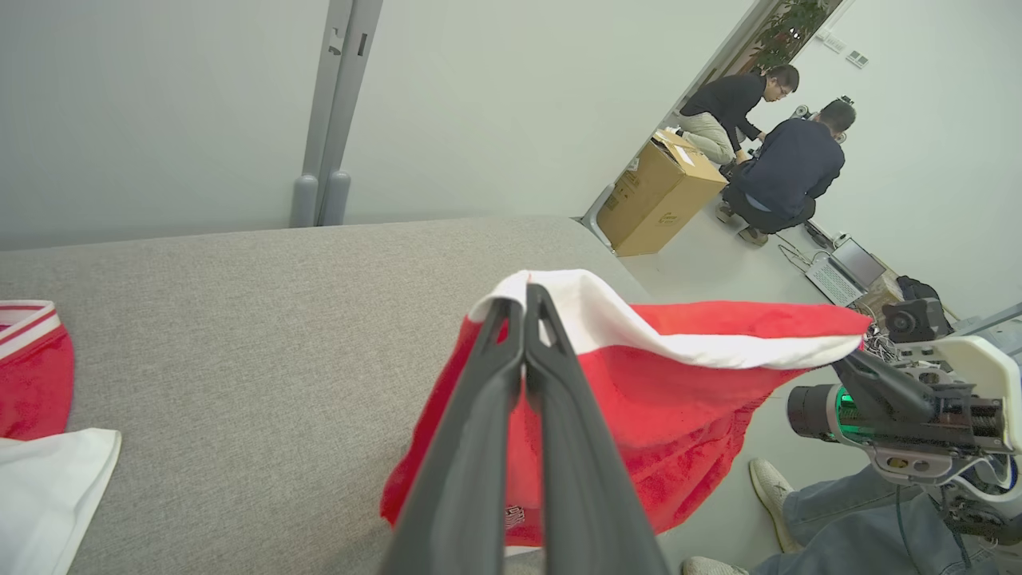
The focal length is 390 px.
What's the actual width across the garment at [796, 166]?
1.6 ft.
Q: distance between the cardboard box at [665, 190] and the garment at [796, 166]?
4.3 ft.
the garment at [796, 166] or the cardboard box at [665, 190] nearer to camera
The cardboard box.
